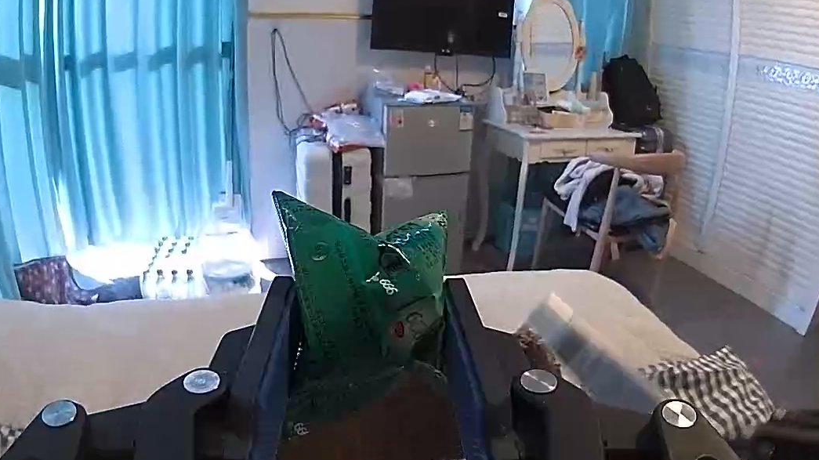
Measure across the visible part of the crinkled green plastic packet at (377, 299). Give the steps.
True size ≈ 3.1 cm
Edge pixels: (301, 305), (441, 295)
Size in pixels = √((441 − 301)² + (305 − 295)²) = 140 px
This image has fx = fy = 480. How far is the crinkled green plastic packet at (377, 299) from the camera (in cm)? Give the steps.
Depth = focal length × true size / size in pixels = 480 × 3.1 / 140 = 10.6 cm
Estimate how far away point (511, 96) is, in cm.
211.5
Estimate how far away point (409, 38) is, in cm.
206.5
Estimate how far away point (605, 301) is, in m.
0.644
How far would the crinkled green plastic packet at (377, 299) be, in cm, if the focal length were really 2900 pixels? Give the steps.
Depth = focal length × true size / size in pixels = 2900 × 3.1 / 140 = 64.2 cm
